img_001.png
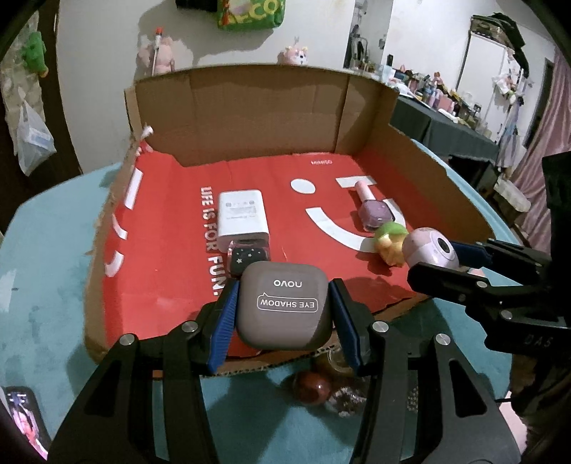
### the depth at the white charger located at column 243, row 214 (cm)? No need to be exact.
Approximately 19 cm.

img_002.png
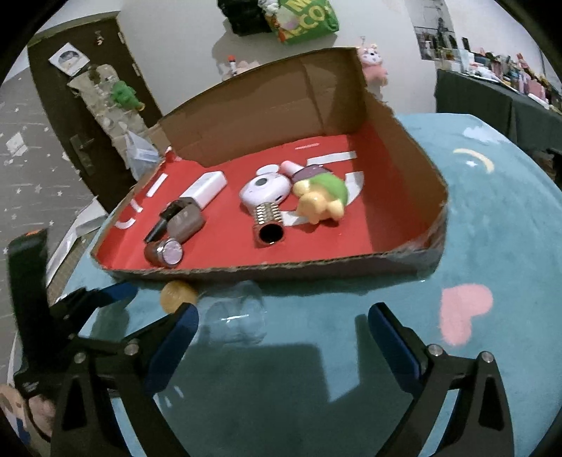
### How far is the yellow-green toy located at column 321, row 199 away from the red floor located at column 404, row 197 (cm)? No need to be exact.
About 6 cm.

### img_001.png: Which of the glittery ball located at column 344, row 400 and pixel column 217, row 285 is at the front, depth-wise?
The glittery ball located at column 344, row 400 is closest.

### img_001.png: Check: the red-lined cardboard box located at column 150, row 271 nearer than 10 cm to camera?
nope

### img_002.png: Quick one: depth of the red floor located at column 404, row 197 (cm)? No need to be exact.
The camera is 14 cm from the red floor located at column 404, row 197.

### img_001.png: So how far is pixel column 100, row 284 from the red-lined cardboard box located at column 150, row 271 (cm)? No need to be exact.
~6 cm

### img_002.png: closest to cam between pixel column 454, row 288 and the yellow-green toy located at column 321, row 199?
Pretty sure it's pixel column 454, row 288.

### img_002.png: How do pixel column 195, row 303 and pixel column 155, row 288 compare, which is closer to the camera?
Pixel column 195, row 303 is in front.

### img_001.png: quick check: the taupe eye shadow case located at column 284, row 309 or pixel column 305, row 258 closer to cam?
Going with the taupe eye shadow case located at column 284, row 309.

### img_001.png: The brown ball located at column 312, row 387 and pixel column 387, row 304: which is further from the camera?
It's pixel column 387, row 304.

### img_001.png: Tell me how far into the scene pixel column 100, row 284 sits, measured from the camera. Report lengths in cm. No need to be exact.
10 cm from the camera.

